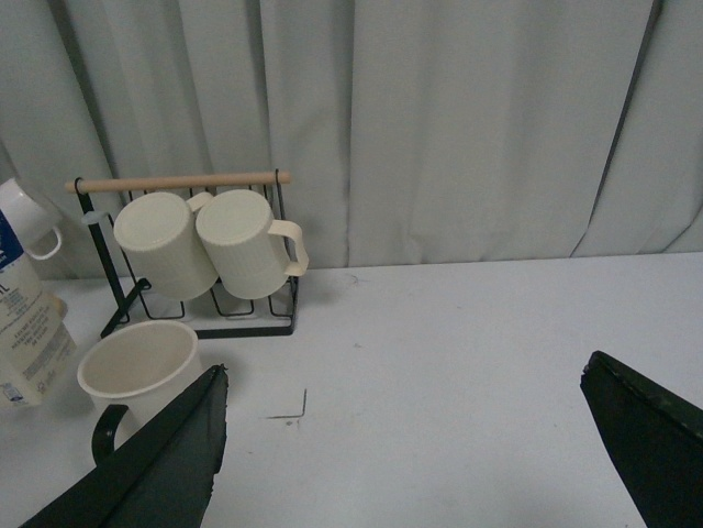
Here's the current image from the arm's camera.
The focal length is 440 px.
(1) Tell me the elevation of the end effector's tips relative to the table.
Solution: 10.2 inches
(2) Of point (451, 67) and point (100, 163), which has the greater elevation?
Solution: point (451, 67)
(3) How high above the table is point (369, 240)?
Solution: 1.9 inches
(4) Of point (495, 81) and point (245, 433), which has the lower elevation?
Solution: point (245, 433)
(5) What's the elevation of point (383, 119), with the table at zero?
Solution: 8.6 inches
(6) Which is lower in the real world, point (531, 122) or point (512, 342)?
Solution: point (512, 342)
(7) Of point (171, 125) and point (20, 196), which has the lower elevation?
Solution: point (20, 196)
